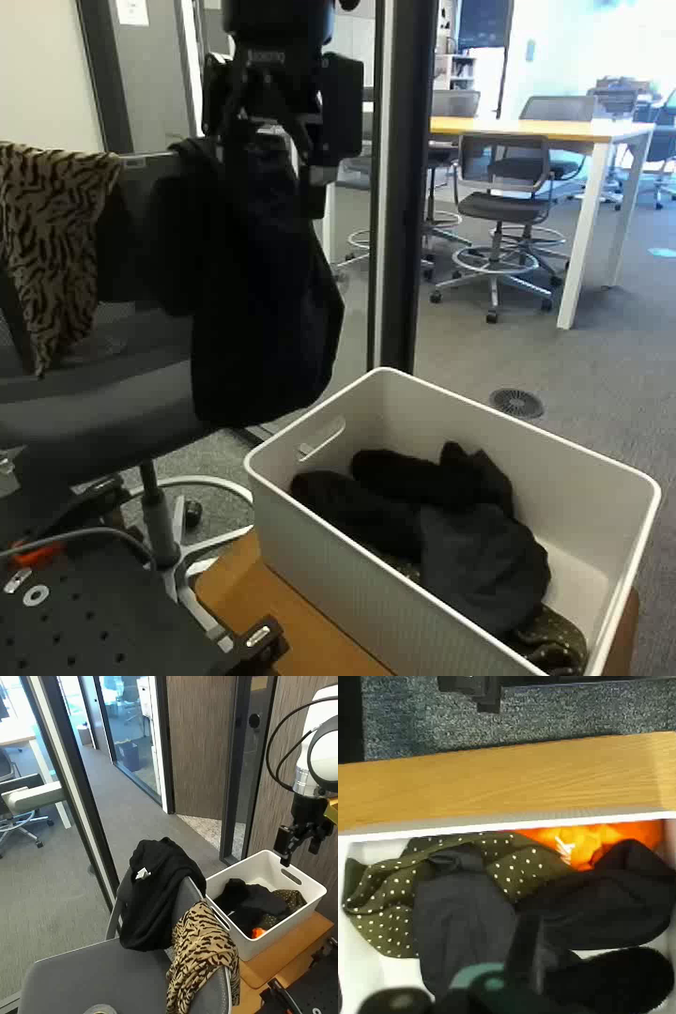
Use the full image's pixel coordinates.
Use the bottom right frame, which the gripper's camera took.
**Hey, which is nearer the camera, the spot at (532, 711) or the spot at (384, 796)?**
the spot at (384, 796)

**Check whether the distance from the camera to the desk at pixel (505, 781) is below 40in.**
yes

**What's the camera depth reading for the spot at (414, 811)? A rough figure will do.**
about 25in

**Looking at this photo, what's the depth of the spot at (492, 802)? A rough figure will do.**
about 25in

